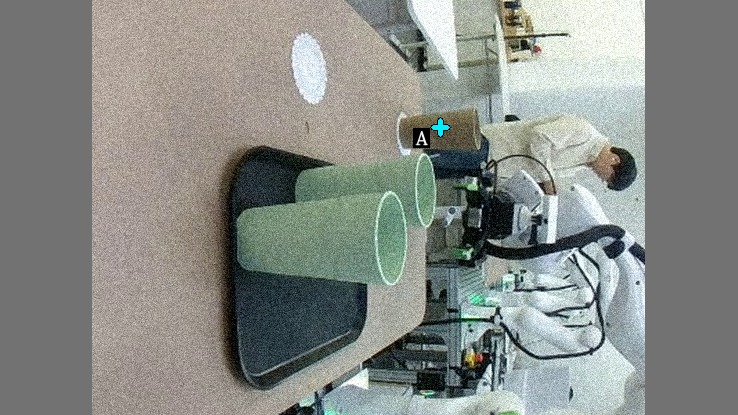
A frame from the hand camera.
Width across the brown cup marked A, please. ~7.7 cm.
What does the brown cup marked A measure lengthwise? ~16.6 cm.
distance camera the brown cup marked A ~97.1 cm.
